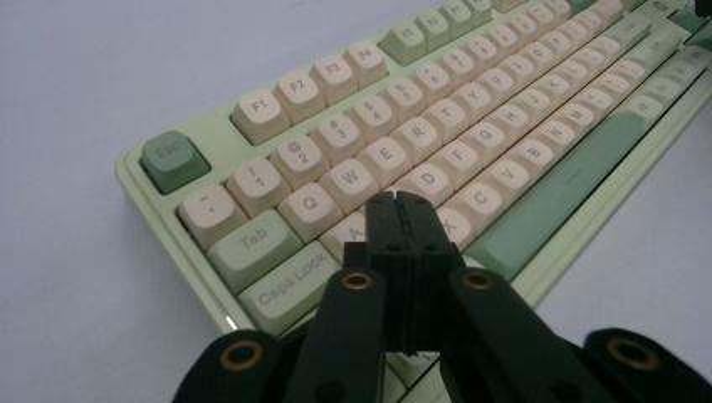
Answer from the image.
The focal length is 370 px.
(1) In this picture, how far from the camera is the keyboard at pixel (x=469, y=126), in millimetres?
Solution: Approx. 167 mm
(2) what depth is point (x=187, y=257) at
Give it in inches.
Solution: Approx. 4.8 in
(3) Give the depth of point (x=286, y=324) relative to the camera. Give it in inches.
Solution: Approx. 4.4 in
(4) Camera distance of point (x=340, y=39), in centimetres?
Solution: Approx. 23.5 cm
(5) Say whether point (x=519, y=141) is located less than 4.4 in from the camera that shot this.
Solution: No
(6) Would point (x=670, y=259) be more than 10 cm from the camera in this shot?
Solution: Yes
